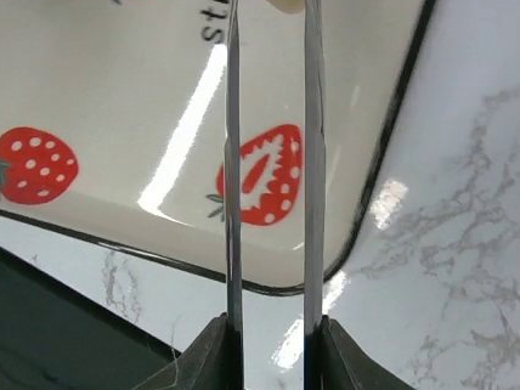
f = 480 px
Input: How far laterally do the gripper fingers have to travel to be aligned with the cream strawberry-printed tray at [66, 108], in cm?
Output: 11.8 to the left
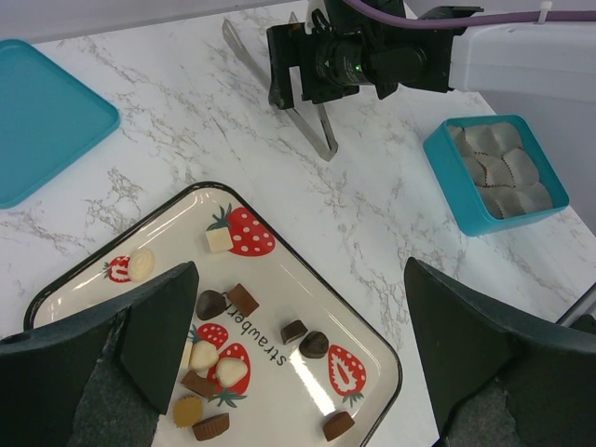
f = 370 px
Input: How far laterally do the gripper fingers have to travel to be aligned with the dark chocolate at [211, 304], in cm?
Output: 9.8 to the left
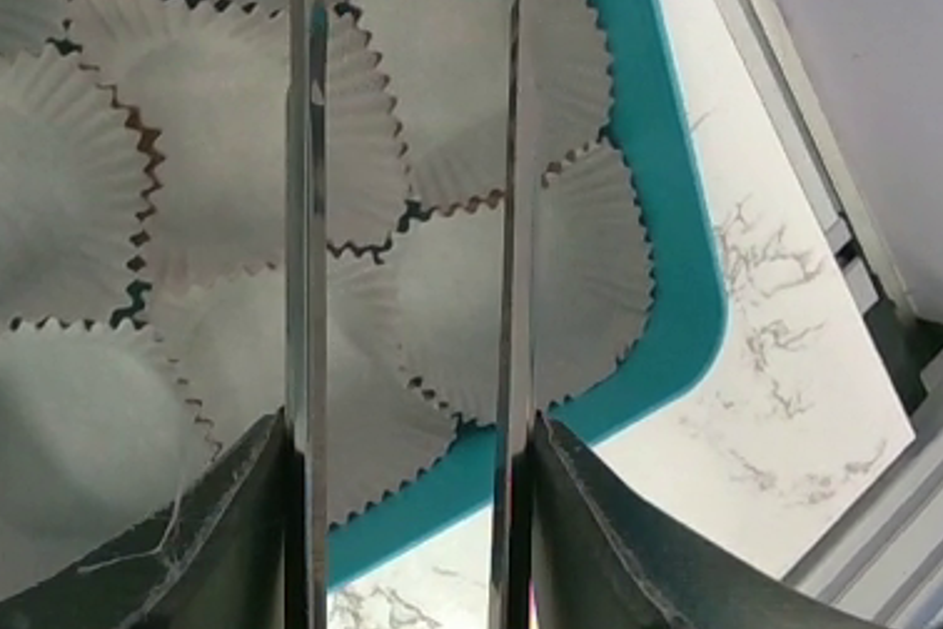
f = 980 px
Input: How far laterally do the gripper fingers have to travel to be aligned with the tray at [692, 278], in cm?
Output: 7.2 to the right
